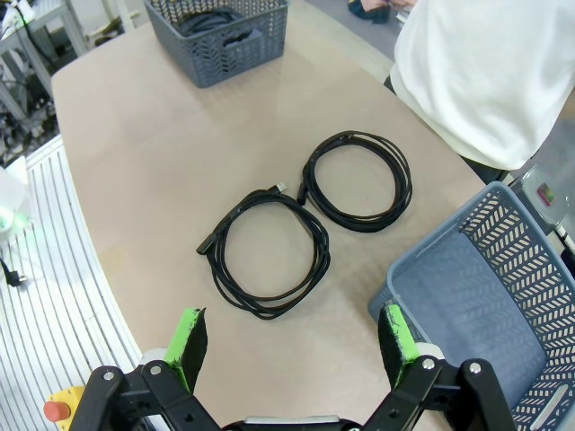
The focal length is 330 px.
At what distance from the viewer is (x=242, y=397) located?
1.184 feet

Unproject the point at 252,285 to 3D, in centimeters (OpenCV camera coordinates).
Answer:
(-4.6, 8.3, 42.3)

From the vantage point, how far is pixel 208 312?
0.407 m

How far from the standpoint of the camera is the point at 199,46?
0.483 metres

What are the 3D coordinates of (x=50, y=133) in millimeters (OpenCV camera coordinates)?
(-1454, -546, 1569)

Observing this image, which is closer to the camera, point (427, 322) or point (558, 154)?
point (427, 322)

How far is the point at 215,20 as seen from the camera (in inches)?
26.92

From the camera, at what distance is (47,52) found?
4.956 ft

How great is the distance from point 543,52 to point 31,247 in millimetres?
1036

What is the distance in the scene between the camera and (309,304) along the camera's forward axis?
0.414m

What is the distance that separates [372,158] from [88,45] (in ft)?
8.605

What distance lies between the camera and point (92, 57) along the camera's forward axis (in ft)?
2.125

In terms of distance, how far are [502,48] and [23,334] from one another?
1.026 m

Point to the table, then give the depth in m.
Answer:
(135, 135), 0.531 m

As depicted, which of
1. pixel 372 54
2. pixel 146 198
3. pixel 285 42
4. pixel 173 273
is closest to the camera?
pixel 173 273

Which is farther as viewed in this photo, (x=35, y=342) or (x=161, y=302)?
(x=35, y=342)

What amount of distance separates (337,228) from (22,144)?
2.107 m

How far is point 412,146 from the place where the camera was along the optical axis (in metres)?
0.527
